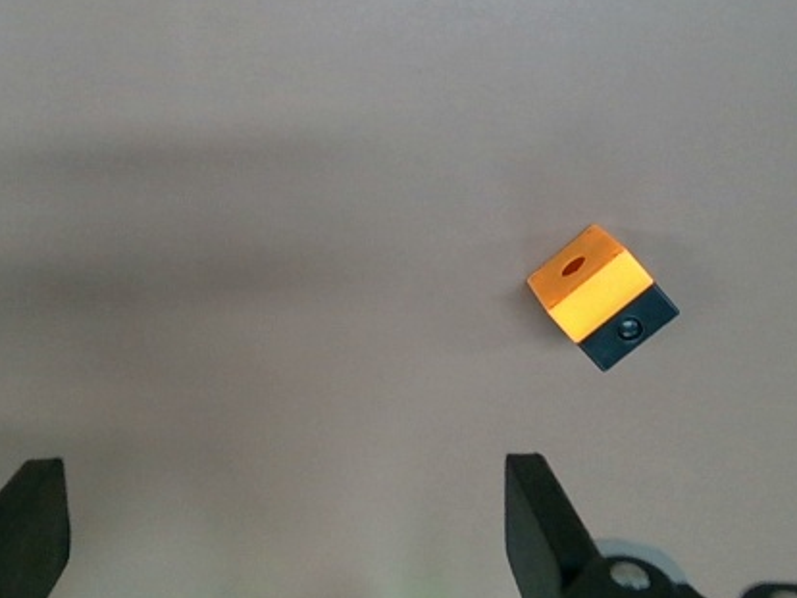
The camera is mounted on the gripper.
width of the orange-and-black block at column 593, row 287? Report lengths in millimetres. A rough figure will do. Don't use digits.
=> Ninety-one millimetres
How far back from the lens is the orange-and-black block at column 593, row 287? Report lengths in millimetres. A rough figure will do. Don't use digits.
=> Five hundred thirty-four millimetres
